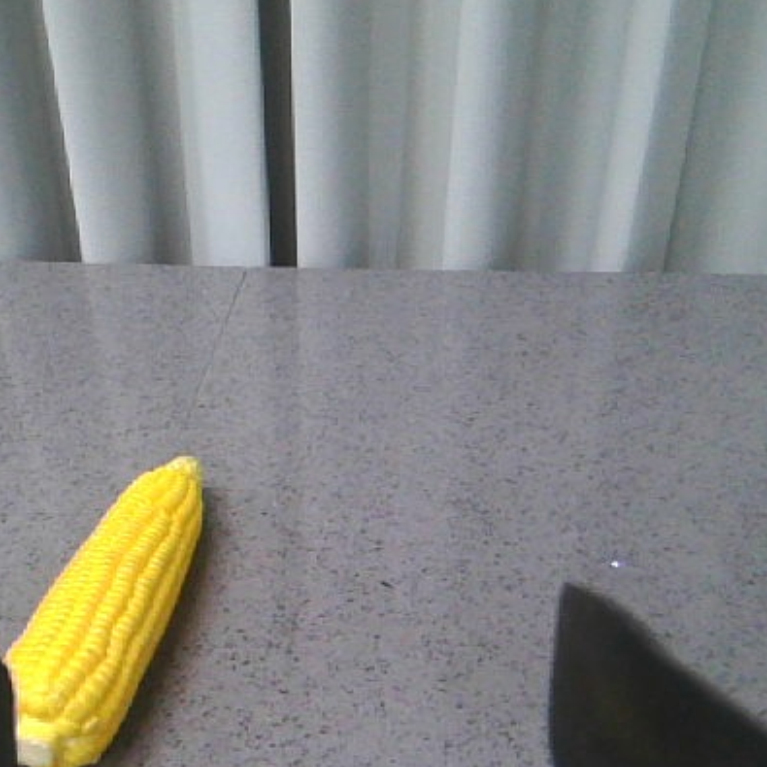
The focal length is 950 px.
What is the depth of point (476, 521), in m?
0.48
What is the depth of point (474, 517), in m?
0.48
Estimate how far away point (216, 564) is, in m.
0.46
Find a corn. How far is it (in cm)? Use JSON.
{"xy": [78, 661], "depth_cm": 34.3}
